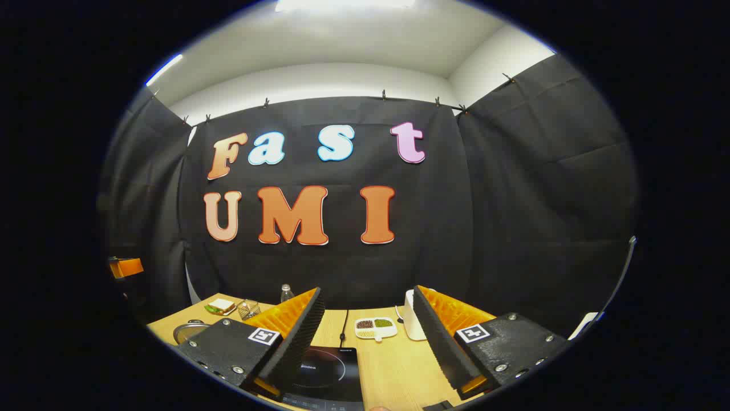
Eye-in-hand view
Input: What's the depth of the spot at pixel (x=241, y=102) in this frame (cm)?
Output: 92.2 centimeters.
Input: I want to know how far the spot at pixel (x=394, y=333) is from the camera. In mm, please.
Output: 507 millimeters.
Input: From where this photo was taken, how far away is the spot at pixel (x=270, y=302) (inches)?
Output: 31.5 inches.
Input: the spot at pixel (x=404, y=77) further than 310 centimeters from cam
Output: No.
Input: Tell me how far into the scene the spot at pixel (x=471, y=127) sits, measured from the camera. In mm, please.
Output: 930 millimeters.
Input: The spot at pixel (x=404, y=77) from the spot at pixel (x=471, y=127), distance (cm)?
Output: 92.3 centimeters.
